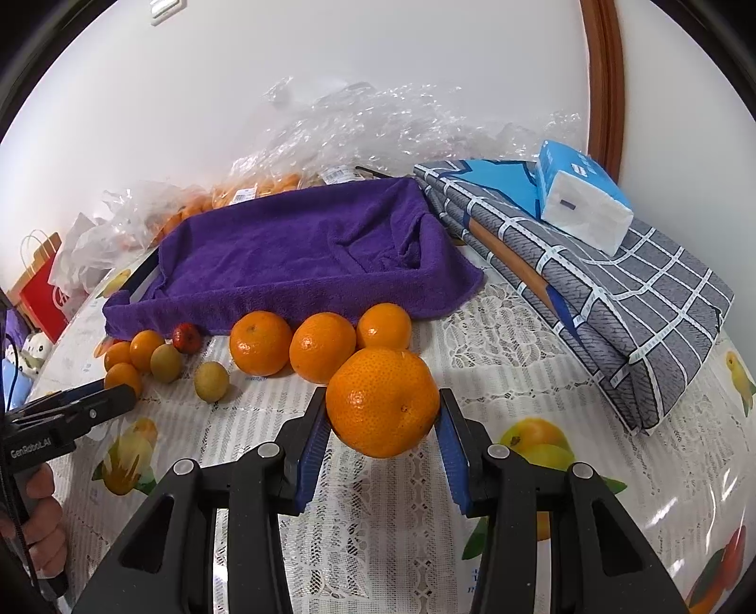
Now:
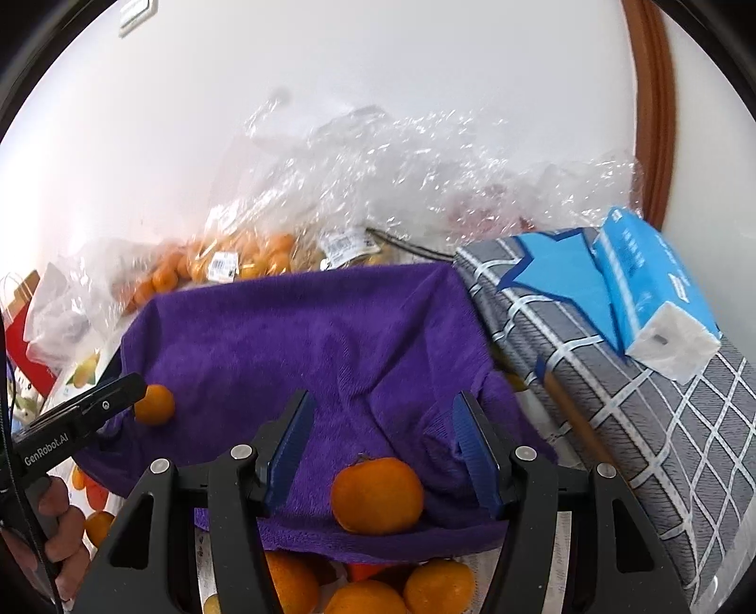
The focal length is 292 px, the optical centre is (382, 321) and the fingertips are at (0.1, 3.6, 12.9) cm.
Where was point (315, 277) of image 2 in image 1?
[314, 191]
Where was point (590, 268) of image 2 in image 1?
[524, 181]
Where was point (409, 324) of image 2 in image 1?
[379, 209]
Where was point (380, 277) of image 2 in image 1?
[361, 187]
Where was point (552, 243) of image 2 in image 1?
[492, 165]
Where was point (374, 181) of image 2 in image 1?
[363, 135]
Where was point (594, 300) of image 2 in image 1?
[521, 195]
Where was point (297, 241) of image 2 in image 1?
[303, 176]
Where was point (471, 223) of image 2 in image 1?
[432, 157]
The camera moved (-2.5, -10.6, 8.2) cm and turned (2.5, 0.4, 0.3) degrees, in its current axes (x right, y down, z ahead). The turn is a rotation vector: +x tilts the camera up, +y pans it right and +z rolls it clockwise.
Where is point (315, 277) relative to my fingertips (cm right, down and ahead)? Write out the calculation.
Same point in image 1: (314, 191)
Lens distortion: too large to triangulate
Estimated depth ≈ 24.7 cm
Right of the camera ≈ -5.8 cm
Down from the camera ≈ -3.8 cm
From the fingertips = (right, down, depth) - fingertips = (-5.8, -3.8, 24.7) - (0.1, 3.6, 12.9) = (-5.9, -7.4, 11.8) cm
Between the fingers? no
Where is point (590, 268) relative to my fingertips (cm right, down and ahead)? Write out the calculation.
Same point in image 1: (524, 181)
Lens distortion: too large to triangulate
Estimated depth ≈ 21.7 cm
Right of the camera ≈ 19.2 cm
Down from the camera ≈ -4.9 cm
From the fingertips = (right, down, depth) - fingertips = (19.2, -4.9, 21.7) - (0.1, 3.6, 12.9) = (19.1, -8.5, 8.8) cm
Between the fingers? no
